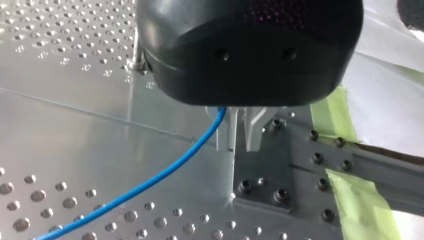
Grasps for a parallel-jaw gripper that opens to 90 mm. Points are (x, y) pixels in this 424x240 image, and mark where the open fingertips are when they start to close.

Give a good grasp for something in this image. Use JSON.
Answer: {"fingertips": [[185, 140], [214, 163]]}

